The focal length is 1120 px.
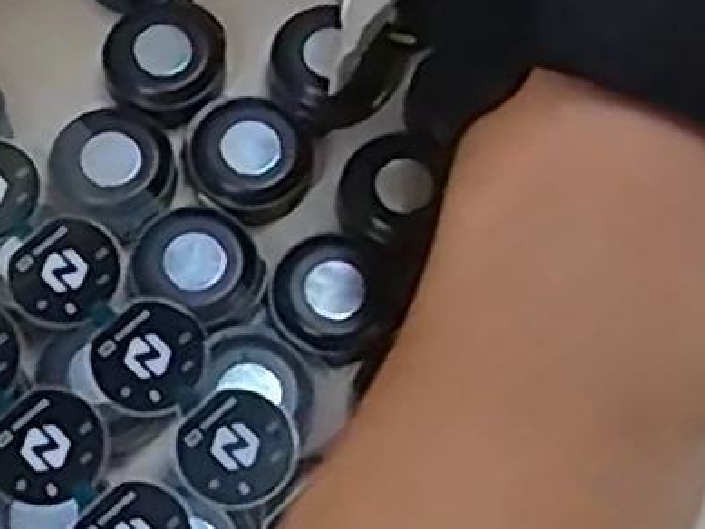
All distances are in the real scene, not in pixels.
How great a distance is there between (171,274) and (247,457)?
0.04m

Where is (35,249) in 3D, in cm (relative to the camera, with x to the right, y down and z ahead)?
(-7.1, -0.4, 24.5)

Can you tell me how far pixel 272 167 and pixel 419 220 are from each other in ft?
0.12

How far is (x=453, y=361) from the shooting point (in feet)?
0.54

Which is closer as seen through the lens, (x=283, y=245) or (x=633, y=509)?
(x=633, y=509)

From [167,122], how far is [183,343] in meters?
0.06

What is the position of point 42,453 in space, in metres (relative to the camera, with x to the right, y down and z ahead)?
(-0.065, 0.040, 0.229)

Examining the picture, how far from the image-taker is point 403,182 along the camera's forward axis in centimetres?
26.2

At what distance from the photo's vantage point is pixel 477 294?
6.59 inches

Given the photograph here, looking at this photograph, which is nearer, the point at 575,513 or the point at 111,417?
the point at 575,513

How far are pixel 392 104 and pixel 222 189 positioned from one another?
0.164ft

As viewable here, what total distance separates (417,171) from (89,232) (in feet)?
0.25

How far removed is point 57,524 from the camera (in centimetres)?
22.5

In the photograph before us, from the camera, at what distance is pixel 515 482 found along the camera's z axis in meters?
0.16

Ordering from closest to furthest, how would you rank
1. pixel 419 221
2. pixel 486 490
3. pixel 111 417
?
pixel 486 490, pixel 111 417, pixel 419 221

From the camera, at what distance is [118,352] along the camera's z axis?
0.784 feet

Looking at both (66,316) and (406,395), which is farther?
(66,316)

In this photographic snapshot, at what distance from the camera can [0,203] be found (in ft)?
0.81

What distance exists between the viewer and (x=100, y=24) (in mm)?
283

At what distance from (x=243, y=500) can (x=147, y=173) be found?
0.08 meters

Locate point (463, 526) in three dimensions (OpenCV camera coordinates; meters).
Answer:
(0.015, 0.036, 0.155)

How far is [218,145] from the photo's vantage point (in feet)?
0.85

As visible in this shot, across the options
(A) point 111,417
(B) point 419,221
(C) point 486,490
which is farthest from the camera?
(B) point 419,221
